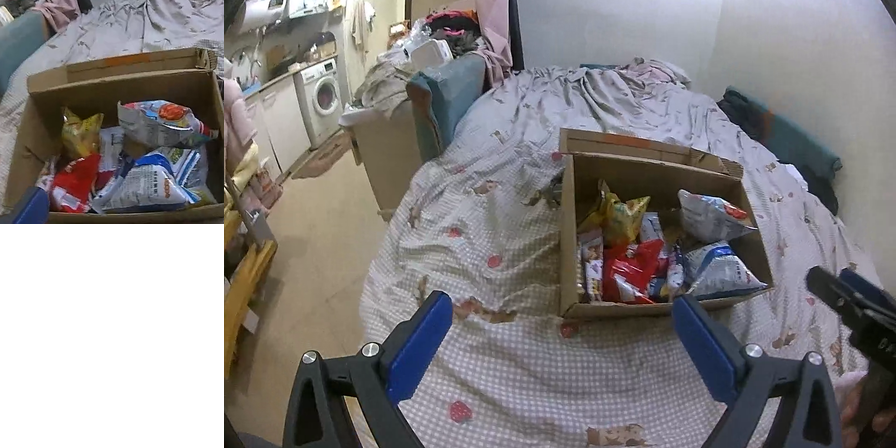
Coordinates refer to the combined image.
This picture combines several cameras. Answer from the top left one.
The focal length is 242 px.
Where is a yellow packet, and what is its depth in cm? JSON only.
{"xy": [81, 130], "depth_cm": 33.8}
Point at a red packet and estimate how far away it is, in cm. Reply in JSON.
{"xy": [73, 184], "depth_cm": 30.2}
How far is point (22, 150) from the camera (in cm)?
31.3
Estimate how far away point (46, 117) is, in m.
0.391
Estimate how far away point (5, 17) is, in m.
0.749
